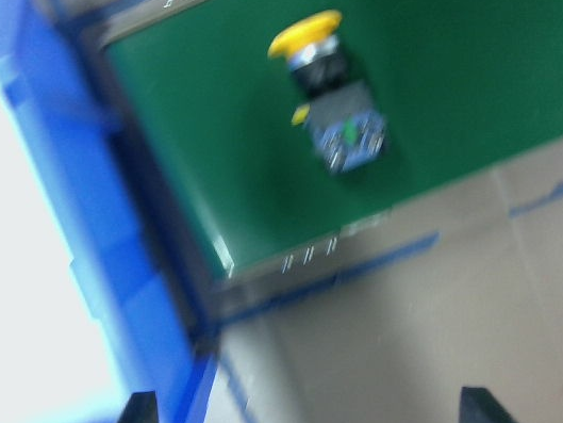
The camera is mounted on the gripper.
As far as I can tell, point 294,119 is 31 centimetres from the camera.
Looking through the camera, point 202,131 is about 31 centimetres away.
The scene depth at point 532,88 is 30 centimetres.
In the real scene, point 324,172 and point 532,88 are separated by 13 centimetres, point to point.
